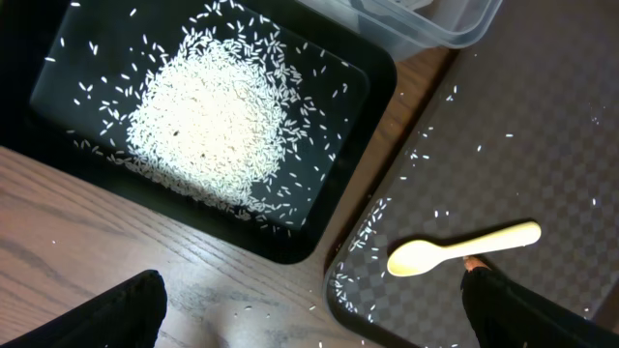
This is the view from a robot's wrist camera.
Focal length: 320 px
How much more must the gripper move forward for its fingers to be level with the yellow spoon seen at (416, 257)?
Approx. 6 inches.
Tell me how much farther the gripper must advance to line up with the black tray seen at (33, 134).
7 inches ahead.
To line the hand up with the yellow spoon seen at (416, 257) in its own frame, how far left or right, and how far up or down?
It's 4 inches to the right and 5 inches down.
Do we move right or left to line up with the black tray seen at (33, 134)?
Left, I think.
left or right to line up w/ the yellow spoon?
Going by the photo, right.
